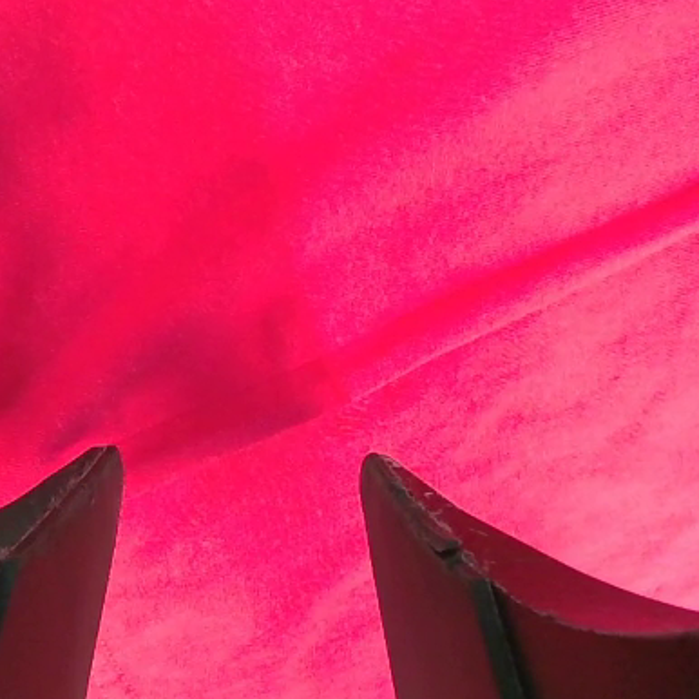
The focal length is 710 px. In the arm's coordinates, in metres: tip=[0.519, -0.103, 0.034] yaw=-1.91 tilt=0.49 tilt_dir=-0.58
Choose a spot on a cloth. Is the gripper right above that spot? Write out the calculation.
Cloth: at (252, 212)
Going straight down, the gripper lands at: (232, 437)
Gap right in the picture ~ 0.004 m
Gap up in the picture ~ 0.050 m
Picture right, in the arm's axes = (cos(yaw), sin(yaw)) = (cos(-1.91), sin(-1.91)) = (-0.333, -0.943)
Picture up, in the arm's axes = (-sin(yaw), cos(yaw)) = (0.943, -0.333)
Move = gap right * picture right + gap up * picture up = 0.004 * (-0.333, -0.943) + 0.050 * (0.943, -0.333) = (0.046, -0.020) m
New position = tip + move = (0.519, -0.103) + (0.046, -0.020) = (0.565, -0.123) m
Length of the move = sqrt(0.046**2 + (-0.020)**2) = 0.050 m
Lined up (within 0.02 m)? 0.050 >= 0.02, so no
